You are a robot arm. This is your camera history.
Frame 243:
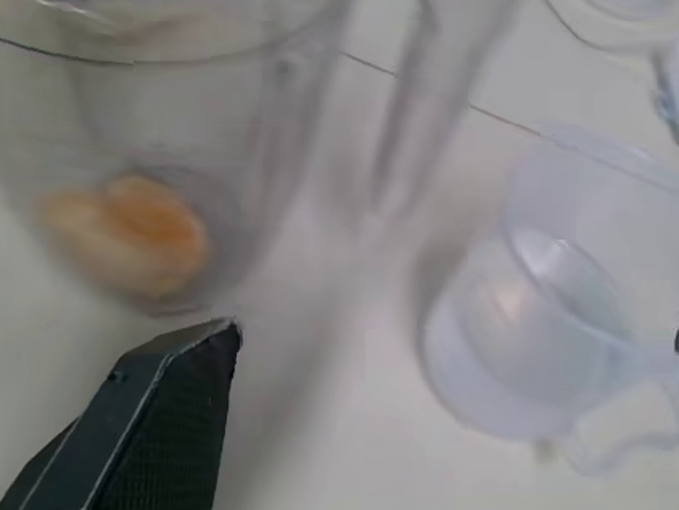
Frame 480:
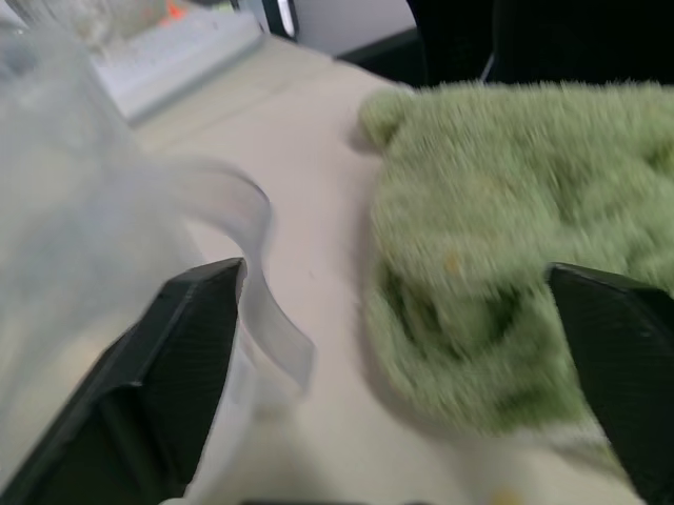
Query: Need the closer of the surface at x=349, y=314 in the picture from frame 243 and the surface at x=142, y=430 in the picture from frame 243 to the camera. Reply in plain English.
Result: The surface at x=142, y=430 in the picture from frame 243, it seems.
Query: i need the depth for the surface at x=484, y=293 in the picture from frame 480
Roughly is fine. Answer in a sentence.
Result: The camera is 116 mm from the surface at x=484, y=293 in the picture from frame 480.
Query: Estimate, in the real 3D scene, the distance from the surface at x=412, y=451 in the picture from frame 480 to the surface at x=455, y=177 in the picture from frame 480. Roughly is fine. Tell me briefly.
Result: Roughly 86 mm in a straight line.
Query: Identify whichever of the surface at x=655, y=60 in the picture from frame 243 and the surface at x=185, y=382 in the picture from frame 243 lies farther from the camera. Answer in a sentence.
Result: It's the surface at x=655, y=60 in the picture from frame 243.
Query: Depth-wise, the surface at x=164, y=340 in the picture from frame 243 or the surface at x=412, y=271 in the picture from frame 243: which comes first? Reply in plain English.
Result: Should be the surface at x=164, y=340 in the picture from frame 243.
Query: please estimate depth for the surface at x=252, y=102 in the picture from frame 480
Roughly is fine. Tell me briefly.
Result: 294 mm or so.
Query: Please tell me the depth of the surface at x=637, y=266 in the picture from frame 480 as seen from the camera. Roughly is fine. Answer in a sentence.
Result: That's 118 mm.
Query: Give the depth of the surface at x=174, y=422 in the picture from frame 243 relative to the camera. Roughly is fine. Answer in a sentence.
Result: I'd say 73 mm.
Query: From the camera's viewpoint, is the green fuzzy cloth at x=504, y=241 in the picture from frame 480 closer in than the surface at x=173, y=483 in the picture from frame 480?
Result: no
